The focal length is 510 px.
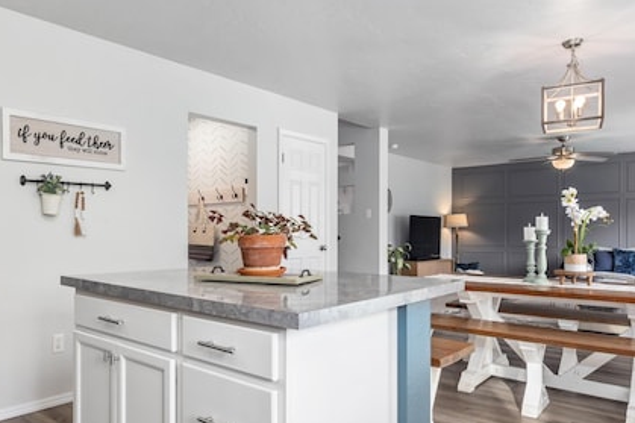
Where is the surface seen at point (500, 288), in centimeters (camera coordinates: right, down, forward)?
(120, 52, 346)

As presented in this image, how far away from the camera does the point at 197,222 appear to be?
5202 mm

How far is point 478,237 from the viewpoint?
9686mm

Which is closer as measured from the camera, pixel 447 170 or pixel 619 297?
pixel 619 297

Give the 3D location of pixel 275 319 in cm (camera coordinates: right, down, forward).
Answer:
(-11, 27, 123)

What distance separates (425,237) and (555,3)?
599 cm

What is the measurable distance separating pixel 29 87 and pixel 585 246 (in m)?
4.10

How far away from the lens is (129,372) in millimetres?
1669

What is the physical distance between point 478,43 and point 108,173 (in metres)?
2.63

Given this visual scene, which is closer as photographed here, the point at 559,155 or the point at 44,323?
the point at 44,323

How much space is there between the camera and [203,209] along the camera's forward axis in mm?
5116

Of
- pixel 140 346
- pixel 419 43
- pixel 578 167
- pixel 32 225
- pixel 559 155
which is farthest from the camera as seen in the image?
pixel 578 167

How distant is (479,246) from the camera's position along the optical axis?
31.7ft

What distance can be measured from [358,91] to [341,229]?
2497 millimetres

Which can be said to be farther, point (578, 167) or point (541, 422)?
point (578, 167)

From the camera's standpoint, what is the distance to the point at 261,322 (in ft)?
4.17

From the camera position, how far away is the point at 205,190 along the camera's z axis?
16.9 ft

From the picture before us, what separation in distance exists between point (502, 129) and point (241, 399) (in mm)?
6038

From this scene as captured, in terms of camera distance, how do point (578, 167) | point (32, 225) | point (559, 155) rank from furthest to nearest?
point (578, 167) → point (559, 155) → point (32, 225)

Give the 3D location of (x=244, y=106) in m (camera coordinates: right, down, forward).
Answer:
(-0.63, -0.89, 4.40)

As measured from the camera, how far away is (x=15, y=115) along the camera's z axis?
9.23 ft

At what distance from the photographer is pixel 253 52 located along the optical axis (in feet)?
12.0

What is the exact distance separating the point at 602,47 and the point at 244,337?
138 inches
